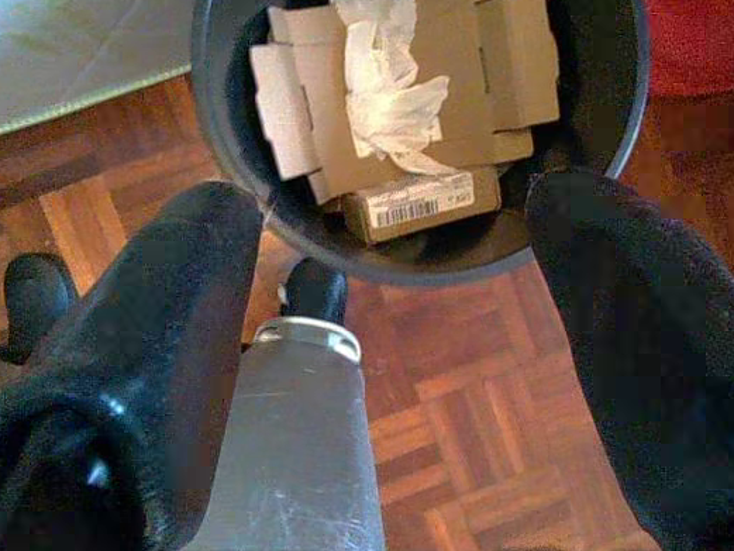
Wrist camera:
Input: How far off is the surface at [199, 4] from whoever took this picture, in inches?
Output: 14in
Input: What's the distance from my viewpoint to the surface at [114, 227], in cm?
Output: 64cm
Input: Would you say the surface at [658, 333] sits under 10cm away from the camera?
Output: yes
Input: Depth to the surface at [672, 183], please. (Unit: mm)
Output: 656mm
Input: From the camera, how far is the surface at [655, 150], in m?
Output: 0.65m
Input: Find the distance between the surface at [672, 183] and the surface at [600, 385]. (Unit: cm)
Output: 68cm
